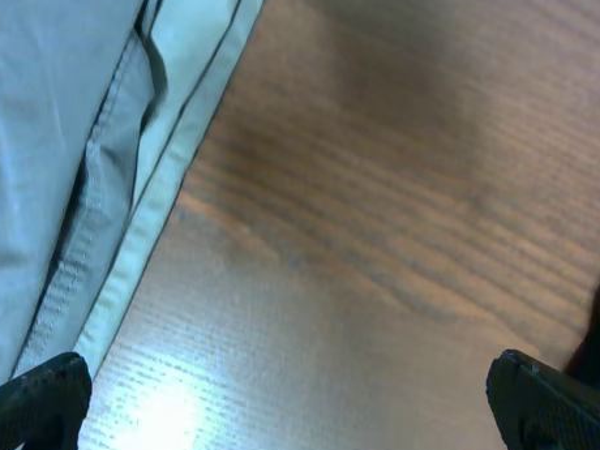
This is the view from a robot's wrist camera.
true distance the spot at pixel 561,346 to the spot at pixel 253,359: 17.9 centimetres
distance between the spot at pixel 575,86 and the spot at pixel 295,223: 19.1 centimetres
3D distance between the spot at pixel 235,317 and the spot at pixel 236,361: 2.4 centimetres
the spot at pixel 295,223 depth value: 23.6 centimetres
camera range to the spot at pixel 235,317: 23.0 centimetres
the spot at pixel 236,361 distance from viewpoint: 22.8 centimetres
